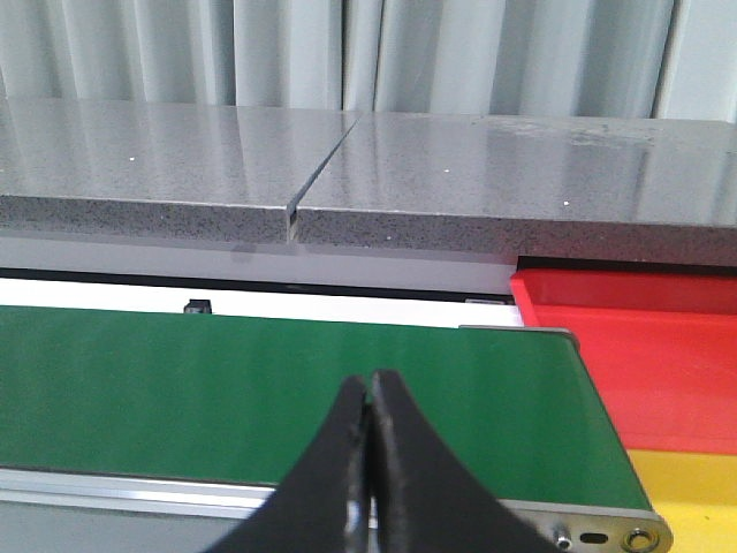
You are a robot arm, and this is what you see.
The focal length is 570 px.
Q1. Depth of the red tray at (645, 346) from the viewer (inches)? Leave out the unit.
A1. 20.0

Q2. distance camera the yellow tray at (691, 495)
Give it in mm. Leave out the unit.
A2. 336

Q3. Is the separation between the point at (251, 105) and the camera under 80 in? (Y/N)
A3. Y

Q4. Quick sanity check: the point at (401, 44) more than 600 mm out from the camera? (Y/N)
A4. Y

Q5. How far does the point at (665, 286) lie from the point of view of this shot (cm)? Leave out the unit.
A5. 54.4

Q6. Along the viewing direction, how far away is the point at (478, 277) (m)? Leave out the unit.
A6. 0.568

